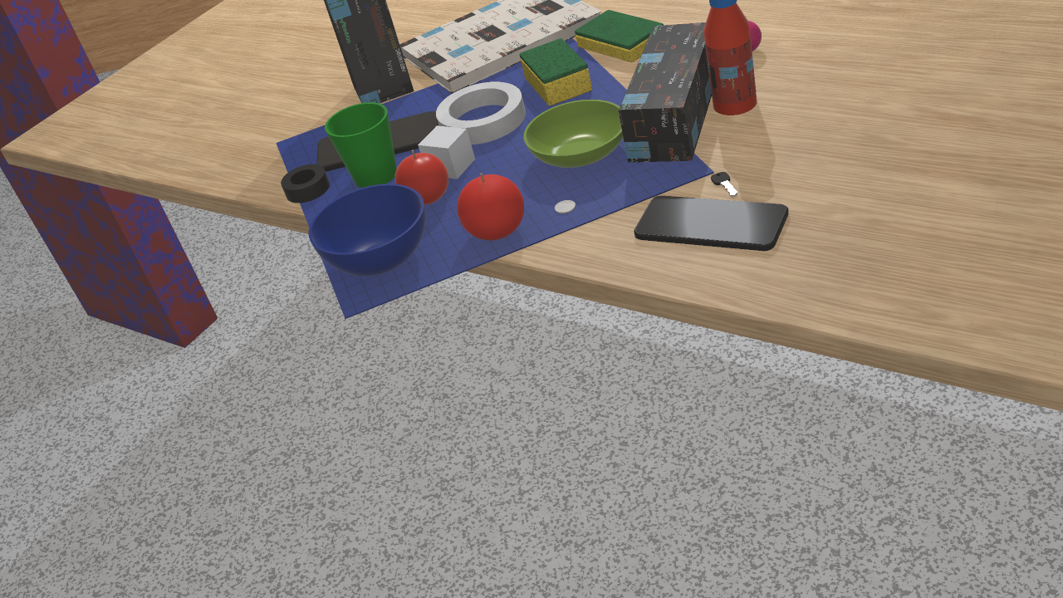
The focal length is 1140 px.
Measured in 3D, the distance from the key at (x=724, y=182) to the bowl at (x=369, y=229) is 1.3 feet.
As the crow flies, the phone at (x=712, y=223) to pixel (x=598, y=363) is 3.7 feet.
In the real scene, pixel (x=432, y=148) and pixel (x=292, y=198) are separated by 0.6 feet, point to point.
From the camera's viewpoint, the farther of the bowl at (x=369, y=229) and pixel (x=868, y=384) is pixel (x=868, y=384).
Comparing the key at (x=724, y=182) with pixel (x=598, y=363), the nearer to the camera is the key at (x=724, y=182).
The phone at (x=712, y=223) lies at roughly 3.7 feet from the camera.
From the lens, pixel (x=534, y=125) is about 4.3 feet away.
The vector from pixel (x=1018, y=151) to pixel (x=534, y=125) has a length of 1.7 feet.
